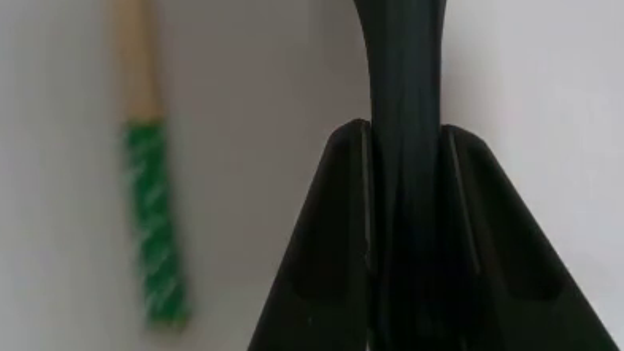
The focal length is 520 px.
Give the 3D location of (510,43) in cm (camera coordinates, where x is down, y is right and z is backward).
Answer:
(-4.9, 7.4, -18.7)

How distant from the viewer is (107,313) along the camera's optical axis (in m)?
0.194

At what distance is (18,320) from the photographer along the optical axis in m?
0.201

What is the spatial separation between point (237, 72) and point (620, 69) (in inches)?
5.63

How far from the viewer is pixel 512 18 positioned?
7.33 inches

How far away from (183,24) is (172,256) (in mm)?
84

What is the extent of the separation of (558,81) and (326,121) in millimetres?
88

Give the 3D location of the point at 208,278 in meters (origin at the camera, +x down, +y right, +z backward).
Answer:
(0.037, -0.036, -0.192)

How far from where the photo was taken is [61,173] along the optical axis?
0.195 m

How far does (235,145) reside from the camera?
194 millimetres

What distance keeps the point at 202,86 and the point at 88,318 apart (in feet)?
0.300

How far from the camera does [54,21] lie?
0.194 metres

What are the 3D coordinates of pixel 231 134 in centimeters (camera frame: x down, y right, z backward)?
(-1.5, -2.9, -19.4)

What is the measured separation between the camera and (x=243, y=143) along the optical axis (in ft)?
0.634

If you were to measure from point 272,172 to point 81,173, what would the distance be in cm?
6.8

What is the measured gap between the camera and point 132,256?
0.648 feet

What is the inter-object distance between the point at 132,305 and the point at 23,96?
0.085 meters

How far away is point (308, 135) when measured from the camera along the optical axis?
0.192 meters
